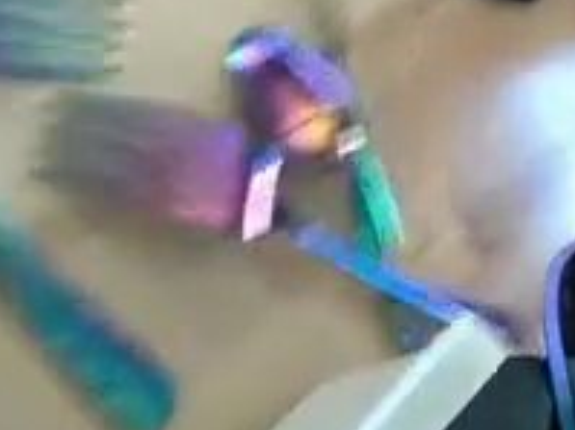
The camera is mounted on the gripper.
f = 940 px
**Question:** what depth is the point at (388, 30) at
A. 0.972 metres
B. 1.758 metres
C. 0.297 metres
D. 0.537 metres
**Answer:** C. 0.297 metres

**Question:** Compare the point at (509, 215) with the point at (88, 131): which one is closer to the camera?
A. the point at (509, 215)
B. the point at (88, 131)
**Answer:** B. the point at (88, 131)

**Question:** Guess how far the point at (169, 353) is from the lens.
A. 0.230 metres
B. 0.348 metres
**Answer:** A. 0.230 metres

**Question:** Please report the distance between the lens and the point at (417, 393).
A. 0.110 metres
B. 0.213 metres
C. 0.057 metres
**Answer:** B. 0.213 metres

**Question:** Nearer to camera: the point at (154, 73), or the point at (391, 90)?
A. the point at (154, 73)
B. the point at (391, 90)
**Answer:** A. the point at (154, 73)

